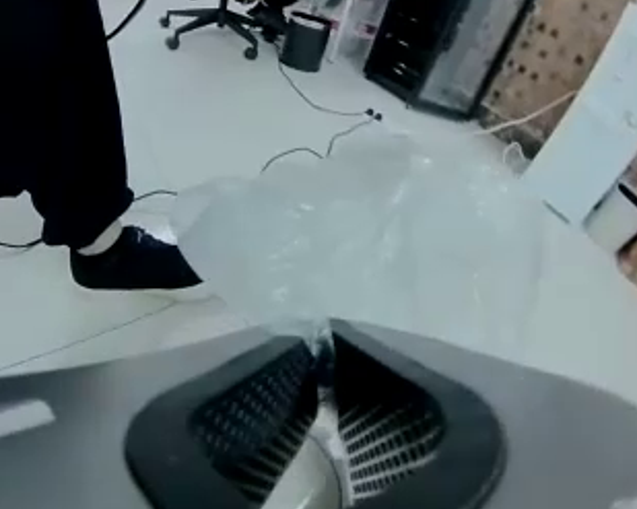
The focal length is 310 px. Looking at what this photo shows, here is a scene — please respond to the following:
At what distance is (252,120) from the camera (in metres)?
0.95

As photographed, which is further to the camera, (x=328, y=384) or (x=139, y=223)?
(x=139, y=223)

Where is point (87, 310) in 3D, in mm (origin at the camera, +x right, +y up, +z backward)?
(-398, -117, -491)

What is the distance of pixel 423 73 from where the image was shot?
4.063ft

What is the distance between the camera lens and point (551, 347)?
0.68 metres

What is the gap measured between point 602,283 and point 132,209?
1.44 meters

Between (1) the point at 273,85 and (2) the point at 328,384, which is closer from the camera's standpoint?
(2) the point at 328,384

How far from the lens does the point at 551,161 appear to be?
100.8cm

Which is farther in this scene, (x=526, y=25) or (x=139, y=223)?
(x=526, y=25)

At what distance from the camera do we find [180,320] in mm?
534

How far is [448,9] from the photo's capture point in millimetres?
1002

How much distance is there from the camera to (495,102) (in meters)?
1.36

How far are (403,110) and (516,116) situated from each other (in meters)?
0.63

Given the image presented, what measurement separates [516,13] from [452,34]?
345 millimetres

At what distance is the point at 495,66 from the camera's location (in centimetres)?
120.8

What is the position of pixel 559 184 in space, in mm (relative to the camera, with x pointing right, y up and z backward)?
(954, 225, -1020)

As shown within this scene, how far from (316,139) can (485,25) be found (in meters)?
1.00

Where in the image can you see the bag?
(367, 229)
